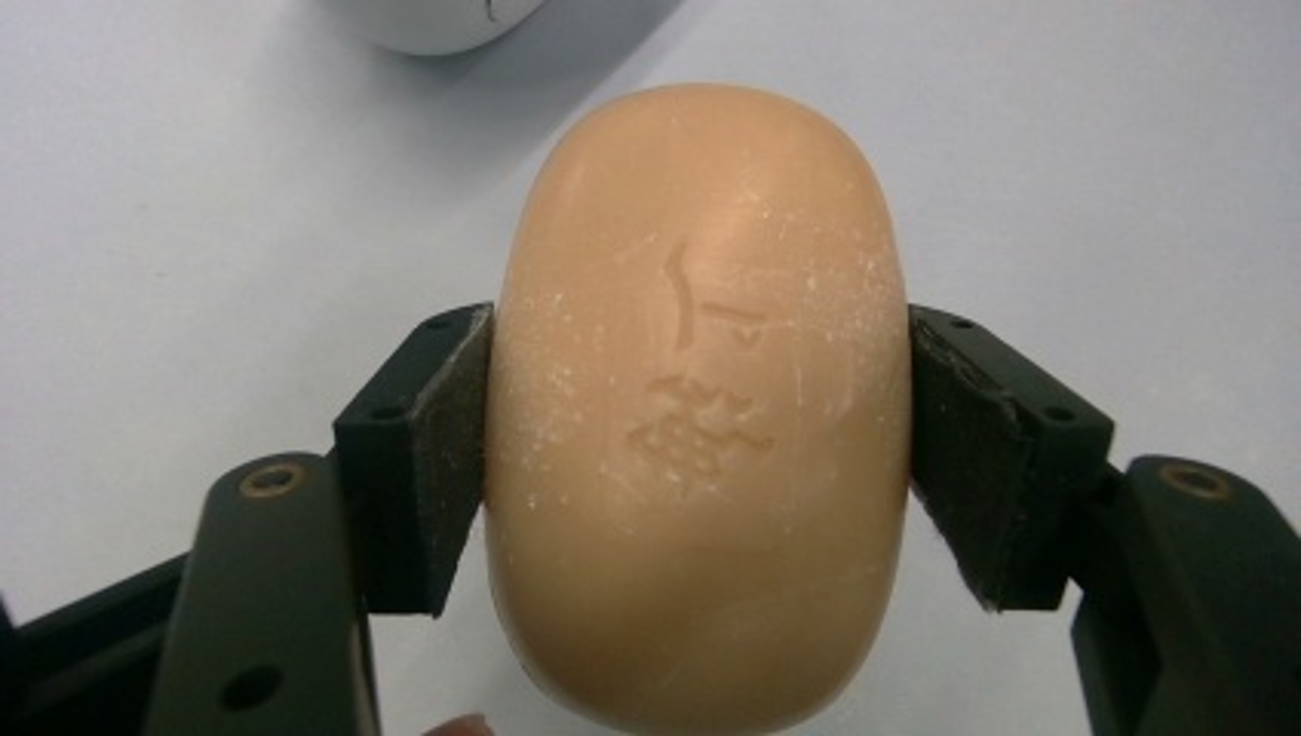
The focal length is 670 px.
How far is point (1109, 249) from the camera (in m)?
0.19
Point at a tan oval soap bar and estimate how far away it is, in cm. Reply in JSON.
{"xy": [701, 391], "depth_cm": 7.4}
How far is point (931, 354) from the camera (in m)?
0.09
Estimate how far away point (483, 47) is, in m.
0.20
